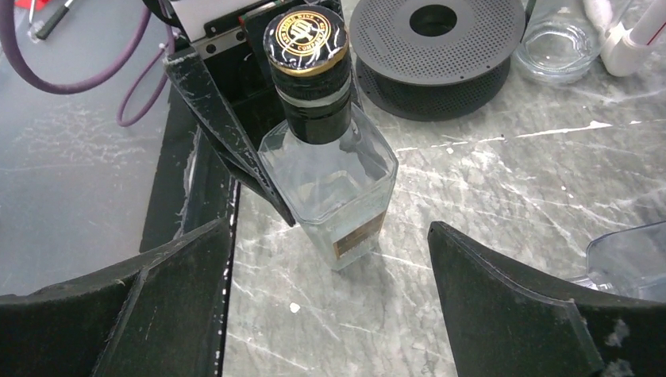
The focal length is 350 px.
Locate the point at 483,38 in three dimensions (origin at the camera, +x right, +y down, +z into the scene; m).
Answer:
(0.166, -0.165, 0.373)

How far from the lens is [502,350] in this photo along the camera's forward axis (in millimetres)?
80

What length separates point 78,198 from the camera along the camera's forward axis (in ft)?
1.536

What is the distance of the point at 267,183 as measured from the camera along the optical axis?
22.2 centimetres

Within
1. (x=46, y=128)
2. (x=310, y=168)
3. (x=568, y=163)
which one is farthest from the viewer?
(x=46, y=128)

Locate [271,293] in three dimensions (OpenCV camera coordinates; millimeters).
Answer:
(-65, 111, 365)

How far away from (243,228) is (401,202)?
18.4 cm

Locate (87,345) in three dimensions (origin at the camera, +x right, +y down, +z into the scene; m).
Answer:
(-0.049, 0.031, 0.069)

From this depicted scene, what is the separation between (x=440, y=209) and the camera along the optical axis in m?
0.369

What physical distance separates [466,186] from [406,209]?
2.76 inches

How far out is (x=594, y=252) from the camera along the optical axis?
0.839 feet

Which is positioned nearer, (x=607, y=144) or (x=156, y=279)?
(x=156, y=279)

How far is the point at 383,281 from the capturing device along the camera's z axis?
34.8 centimetres

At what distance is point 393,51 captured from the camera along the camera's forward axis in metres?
0.389

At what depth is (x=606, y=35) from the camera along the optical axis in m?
0.383

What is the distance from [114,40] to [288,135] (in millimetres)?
593

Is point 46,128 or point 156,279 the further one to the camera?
point 46,128

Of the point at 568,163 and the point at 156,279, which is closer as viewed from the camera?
the point at 156,279

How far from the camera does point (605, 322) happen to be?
0.048 metres

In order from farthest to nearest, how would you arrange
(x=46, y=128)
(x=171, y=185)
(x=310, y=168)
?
(x=46, y=128), (x=171, y=185), (x=310, y=168)

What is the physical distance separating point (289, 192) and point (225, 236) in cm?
6.2

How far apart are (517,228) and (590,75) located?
223 millimetres

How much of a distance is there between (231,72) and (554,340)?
8.84 inches
